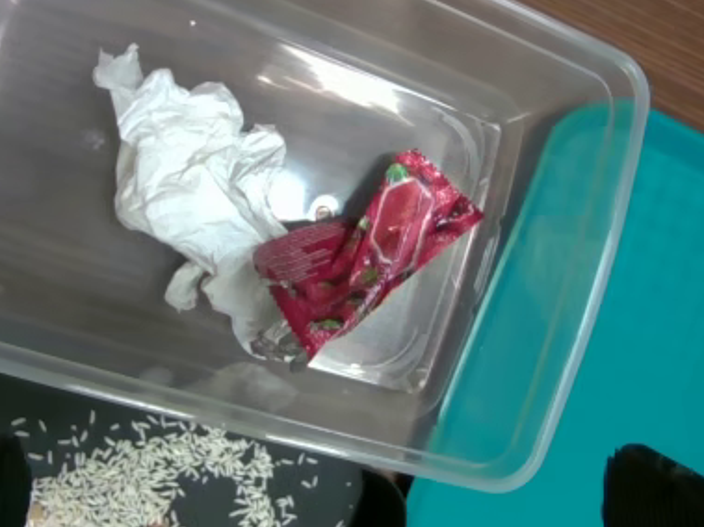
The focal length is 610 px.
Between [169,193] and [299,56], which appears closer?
[169,193]

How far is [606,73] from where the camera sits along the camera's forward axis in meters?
0.250

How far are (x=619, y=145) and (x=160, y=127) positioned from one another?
0.192 meters

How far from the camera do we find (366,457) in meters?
0.231

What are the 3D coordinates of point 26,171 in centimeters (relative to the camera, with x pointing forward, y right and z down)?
(28.4, -15.8, -4.5)

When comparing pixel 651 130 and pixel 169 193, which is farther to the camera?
pixel 651 130

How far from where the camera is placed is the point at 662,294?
15.01 inches

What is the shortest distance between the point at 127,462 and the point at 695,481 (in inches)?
11.16

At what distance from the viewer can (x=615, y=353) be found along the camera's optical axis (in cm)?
37.5

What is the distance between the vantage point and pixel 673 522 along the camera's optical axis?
0.080m

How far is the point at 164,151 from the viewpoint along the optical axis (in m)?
0.255

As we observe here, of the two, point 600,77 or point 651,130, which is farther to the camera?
point 651,130

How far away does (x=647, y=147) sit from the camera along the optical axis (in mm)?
371

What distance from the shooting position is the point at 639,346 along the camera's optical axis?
379 mm

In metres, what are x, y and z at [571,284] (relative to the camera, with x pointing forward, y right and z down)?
(0.256, 0.091, 0.009)

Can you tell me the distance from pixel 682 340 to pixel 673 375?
0.023 m

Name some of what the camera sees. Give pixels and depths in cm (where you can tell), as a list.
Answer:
- tissue (188, 179): 25.6 cm
- clear box (560, 290)

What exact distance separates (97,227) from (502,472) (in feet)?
0.715
